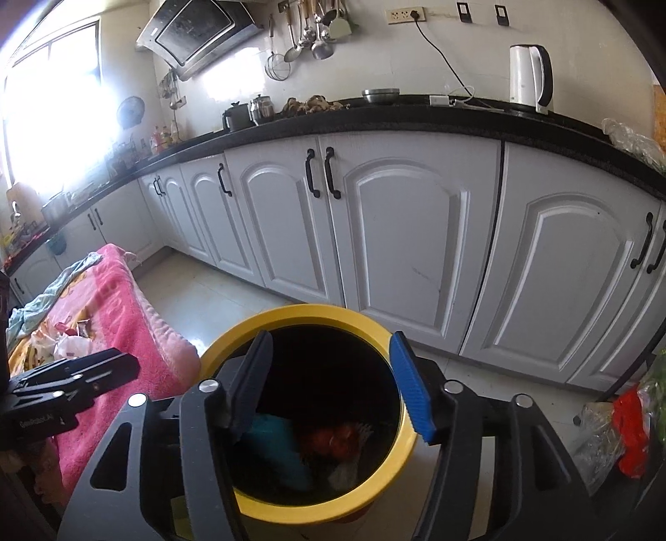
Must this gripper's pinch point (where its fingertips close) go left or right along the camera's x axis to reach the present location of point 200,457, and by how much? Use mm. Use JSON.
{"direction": "left", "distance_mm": 35}

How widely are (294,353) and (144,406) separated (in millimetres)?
316

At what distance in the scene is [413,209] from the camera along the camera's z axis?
509 millimetres

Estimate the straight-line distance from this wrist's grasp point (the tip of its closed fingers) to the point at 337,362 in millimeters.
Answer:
254

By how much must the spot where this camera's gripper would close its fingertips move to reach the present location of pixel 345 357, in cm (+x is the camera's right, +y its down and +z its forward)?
(2.0, 8.2, 22.0)

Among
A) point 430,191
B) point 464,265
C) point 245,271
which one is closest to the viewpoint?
point 430,191

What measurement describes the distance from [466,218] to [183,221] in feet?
4.48

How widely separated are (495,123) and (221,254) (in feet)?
3.94

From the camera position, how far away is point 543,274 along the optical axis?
1.298 ft

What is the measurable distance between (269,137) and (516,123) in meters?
0.56

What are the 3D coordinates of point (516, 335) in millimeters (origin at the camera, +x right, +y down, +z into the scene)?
(476, 159, 513)

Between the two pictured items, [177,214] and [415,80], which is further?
[177,214]

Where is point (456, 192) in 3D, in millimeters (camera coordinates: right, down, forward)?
(241, -155, 429)

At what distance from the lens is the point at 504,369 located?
2.057 feet

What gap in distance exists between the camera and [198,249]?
4.378ft

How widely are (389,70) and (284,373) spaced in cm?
107.9

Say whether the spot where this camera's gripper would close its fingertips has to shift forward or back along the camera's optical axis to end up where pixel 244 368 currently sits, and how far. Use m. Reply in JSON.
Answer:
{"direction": "back", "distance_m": 0.038}

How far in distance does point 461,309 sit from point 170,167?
1.34 metres

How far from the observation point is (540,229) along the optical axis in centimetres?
35.8

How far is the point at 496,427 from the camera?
0.06 m

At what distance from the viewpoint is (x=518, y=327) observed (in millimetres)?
501

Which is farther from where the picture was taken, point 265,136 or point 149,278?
point 149,278

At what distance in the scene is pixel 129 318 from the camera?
28.7cm

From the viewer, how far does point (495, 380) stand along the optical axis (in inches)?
24.85

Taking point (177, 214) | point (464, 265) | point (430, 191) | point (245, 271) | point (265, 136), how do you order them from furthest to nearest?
point (177, 214) > point (245, 271) > point (265, 136) > point (464, 265) > point (430, 191)

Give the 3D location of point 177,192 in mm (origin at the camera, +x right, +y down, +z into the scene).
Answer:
(-788, -415, 1094)

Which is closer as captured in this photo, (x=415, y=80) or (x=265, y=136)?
(x=265, y=136)
